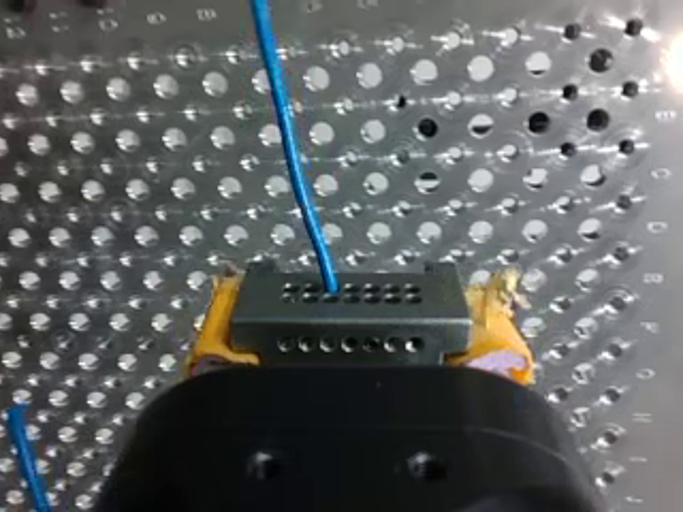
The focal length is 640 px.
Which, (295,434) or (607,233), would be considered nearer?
(295,434)

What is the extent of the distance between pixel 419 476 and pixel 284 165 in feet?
0.641

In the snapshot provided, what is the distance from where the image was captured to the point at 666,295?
24.4 centimetres

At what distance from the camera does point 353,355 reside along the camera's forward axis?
0.391ft

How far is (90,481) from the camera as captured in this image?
1.059ft

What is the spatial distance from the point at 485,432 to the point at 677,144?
0.633 feet

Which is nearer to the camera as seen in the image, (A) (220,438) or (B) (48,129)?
(A) (220,438)

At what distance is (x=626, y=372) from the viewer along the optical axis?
0.257 metres

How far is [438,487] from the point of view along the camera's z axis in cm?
6.8

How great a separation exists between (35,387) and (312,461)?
0.928 feet

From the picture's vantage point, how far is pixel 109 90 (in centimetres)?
25.8

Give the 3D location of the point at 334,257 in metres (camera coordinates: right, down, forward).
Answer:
(-0.003, 0.000, 0.263)

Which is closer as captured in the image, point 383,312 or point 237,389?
point 237,389

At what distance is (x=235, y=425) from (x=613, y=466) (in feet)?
0.796

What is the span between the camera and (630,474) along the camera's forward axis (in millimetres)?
270

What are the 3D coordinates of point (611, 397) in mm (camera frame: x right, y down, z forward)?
(111, 58, 261)

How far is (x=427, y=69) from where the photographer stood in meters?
0.233
